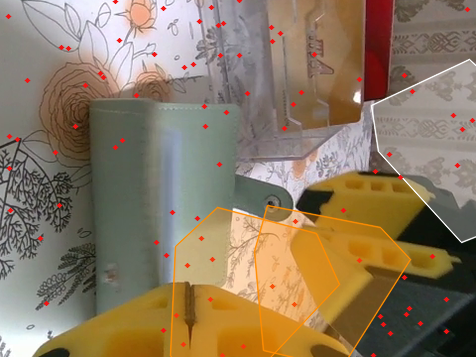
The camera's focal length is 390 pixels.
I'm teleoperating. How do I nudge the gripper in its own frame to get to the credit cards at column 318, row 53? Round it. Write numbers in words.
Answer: Right eight centimetres, up three centimetres and forward seventeen centimetres.
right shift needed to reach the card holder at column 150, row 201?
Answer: No.
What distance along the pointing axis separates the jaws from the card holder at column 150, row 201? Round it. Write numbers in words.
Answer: Six centimetres.
